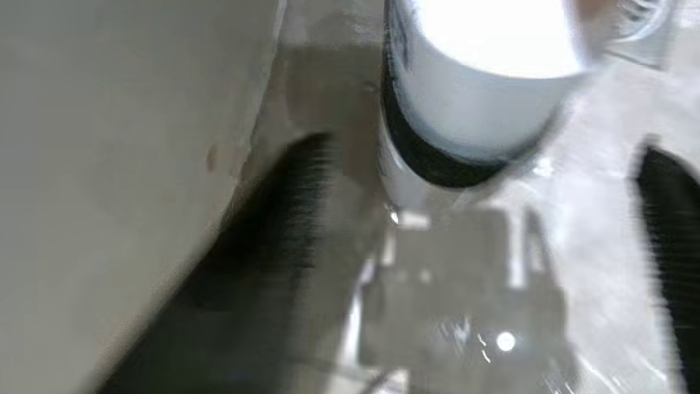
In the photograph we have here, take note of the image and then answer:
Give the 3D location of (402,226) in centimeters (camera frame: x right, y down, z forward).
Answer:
(3.3, 1.8, 34.0)

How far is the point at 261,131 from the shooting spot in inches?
15.54

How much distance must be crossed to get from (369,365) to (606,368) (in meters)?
0.141

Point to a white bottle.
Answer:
(478, 43)

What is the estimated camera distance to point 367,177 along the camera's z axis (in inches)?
13.74

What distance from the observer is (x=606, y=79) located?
0.355 metres

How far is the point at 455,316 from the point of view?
0.328m

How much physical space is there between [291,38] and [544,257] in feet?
0.759

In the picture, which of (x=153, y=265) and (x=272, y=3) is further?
(x=272, y=3)

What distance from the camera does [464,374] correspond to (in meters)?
0.322

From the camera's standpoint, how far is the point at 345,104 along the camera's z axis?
1.274 feet

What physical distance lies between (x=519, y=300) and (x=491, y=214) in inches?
2.17

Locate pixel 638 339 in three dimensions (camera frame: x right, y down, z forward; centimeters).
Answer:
(17.4, 8.6, 31.8)

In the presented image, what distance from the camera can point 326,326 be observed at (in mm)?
334

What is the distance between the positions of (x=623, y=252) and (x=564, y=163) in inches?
2.61

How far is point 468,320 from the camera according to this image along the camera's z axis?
32.7 centimetres
